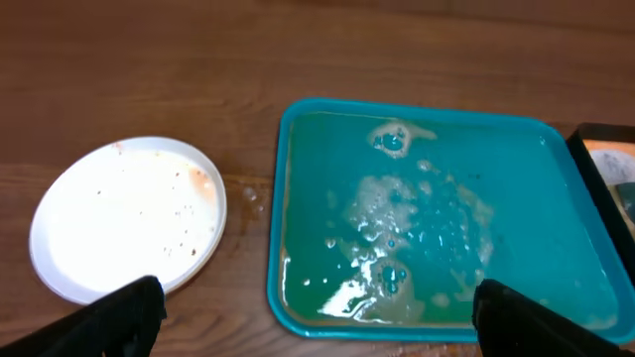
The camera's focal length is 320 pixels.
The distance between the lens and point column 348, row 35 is 56 centimeters.
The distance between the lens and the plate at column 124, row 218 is 35 centimeters.
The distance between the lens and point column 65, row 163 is 38 centimeters.
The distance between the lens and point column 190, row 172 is 38 centimeters.
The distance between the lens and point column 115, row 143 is 36 centimeters.
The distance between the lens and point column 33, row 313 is 30 centimeters.
